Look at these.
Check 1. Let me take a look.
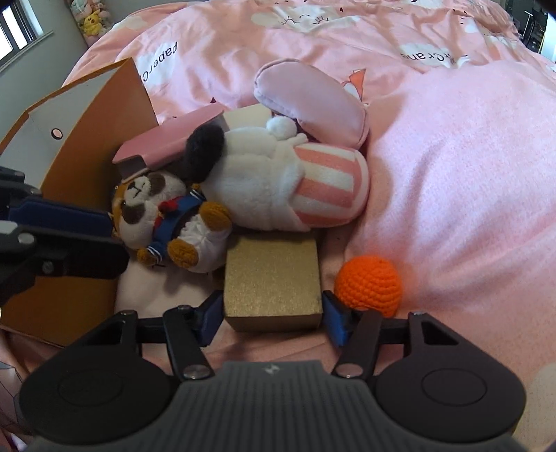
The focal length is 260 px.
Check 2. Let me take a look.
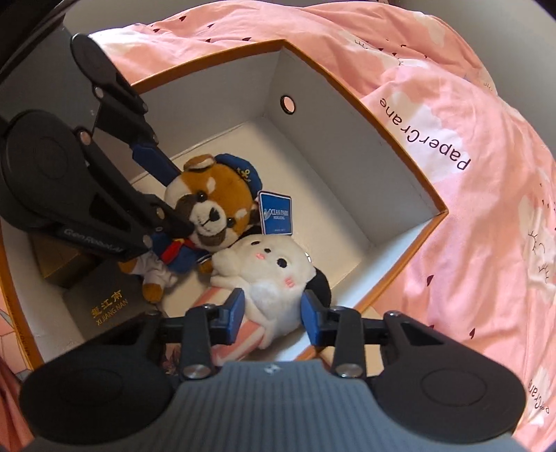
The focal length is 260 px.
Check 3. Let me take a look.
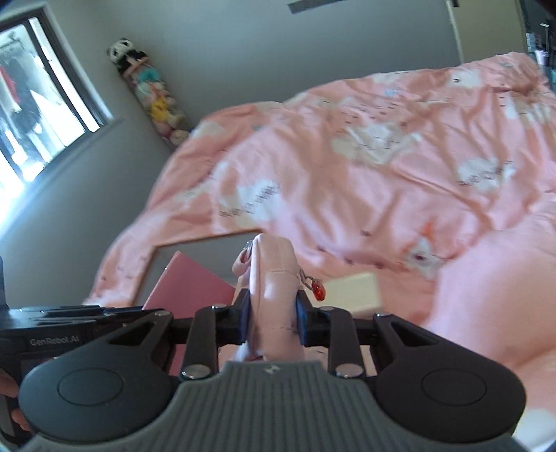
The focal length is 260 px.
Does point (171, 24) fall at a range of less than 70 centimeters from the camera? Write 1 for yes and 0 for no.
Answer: 0
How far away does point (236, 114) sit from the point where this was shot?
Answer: 103.0 centimeters.
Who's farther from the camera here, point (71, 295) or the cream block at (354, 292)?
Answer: Point (71, 295).
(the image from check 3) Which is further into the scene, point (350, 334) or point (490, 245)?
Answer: Point (490, 245).
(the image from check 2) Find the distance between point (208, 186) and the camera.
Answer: 18.6 centimeters.
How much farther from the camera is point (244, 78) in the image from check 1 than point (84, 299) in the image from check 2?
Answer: 12.2 centimeters.
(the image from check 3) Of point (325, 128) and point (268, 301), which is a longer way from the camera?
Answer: Point (325, 128).
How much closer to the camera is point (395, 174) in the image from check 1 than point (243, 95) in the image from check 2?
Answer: 10.7 centimeters.
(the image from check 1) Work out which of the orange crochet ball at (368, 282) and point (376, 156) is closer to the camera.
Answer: The orange crochet ball at (368, 282).
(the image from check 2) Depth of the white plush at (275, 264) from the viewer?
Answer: 18.2 centimeters.
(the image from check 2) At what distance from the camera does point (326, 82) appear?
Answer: 20.5 centimeters.
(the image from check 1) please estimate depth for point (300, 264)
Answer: 14.1 centimeters.
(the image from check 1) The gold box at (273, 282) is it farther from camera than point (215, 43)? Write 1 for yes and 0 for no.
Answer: 0
